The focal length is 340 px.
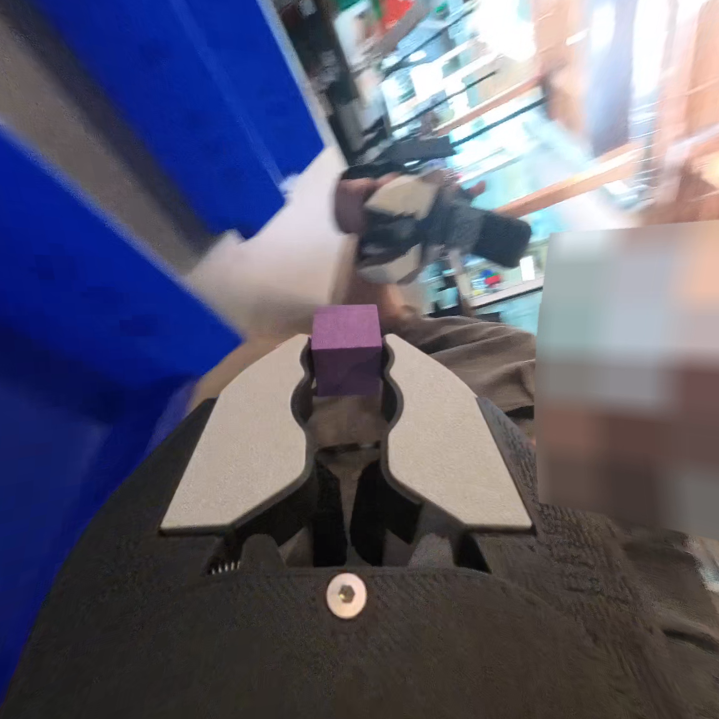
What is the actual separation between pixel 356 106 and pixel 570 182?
121.32 inches

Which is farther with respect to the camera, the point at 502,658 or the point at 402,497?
the point at 402,497

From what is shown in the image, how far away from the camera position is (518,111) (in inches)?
181.64

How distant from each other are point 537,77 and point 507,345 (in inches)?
242.87

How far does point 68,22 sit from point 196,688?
41.0 cm

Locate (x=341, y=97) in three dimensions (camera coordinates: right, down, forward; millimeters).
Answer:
(-98, -1382, 1798)

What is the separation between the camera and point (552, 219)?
4617 millimetres

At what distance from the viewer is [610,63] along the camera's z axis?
3353 millimetres

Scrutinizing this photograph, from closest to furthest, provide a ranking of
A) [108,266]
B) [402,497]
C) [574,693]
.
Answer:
[574,693] → [402,497] → [108,266]

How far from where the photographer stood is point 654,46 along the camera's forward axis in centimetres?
285.5

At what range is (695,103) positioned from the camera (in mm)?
3260

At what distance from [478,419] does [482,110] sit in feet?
20.930

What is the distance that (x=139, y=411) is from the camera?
21.2cm

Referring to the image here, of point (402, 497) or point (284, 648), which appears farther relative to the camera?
point (402, 497)

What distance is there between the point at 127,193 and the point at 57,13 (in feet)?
0.415

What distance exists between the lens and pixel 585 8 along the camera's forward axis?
10.432ft

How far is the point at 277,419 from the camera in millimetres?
86

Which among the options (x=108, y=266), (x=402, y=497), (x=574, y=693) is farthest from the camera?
(x=108, y=266)

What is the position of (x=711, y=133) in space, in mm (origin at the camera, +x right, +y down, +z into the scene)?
(3213, -2062, 3216)

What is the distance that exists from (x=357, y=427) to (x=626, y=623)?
0.417 metres

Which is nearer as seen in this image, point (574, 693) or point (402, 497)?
point (574, 693)

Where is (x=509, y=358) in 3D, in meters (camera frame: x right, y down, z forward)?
(0.203, 0.000, 0.465)

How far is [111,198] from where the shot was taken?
0.852 ft
